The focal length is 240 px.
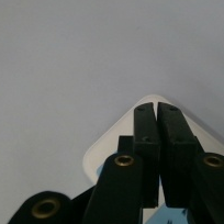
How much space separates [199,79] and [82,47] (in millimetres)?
115

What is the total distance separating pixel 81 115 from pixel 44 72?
0.066 metres

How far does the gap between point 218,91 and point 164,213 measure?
3.98 inches

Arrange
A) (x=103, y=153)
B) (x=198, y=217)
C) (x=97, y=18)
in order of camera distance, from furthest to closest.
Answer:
1. (x=97, y=18)
2. (x=103, y=153)
3. (x=198, y=217)

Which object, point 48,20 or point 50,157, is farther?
point 48,20

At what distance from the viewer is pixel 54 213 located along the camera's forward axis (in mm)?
57

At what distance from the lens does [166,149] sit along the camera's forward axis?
77mm

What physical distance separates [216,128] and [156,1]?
14.1 cm

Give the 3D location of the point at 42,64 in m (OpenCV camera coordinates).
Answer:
(-0.068, -0.047, 0.238)

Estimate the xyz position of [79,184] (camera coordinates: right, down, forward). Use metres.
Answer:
(-0.023, 0.052, 0.179)

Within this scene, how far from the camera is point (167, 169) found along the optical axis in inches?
3.02

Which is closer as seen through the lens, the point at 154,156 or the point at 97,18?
the point at 154,156

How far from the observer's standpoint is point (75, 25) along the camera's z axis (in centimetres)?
24.8

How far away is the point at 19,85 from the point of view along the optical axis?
236 millimetres

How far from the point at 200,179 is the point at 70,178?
0.442 feet

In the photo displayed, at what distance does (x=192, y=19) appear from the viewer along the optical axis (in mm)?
210

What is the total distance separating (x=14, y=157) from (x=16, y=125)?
0.029m

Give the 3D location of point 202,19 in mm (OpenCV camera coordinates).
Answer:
(82, -84, 208)

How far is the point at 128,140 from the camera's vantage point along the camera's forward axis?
8.9 cm

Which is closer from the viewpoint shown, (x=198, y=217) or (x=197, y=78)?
(x=198, y=217)

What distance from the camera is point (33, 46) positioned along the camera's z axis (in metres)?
0.253

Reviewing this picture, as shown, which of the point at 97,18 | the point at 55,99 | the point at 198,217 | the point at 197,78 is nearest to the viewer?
the point at 198,217

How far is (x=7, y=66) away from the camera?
251mm
